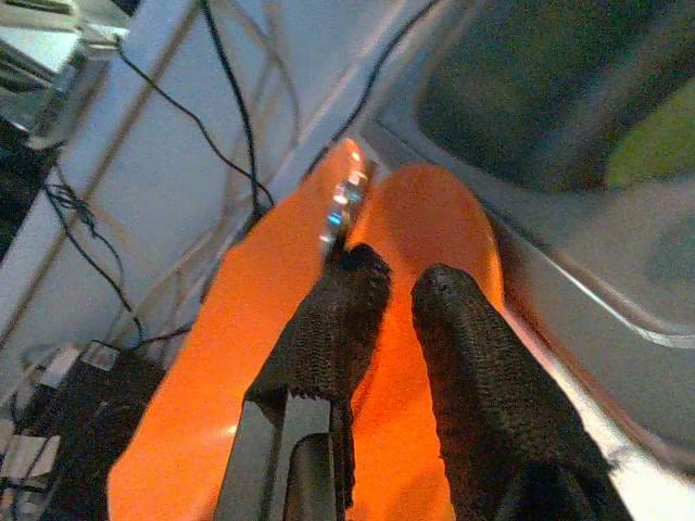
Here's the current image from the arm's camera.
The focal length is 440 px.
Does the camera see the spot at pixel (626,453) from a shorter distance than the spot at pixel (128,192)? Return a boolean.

True

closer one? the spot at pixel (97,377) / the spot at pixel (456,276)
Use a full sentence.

In the depth comparison of the spot at pixel (97,377) and the spot at pixel (456,276), the closer one is the spot at pixel (456,276).

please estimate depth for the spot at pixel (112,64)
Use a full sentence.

The camera depth at the spot at pixel (112,64) is 0.443 m.

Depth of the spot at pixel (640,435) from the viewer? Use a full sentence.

Relative to the camera, the spot at pixel (640,435) sits at a depth of 0.102 m.

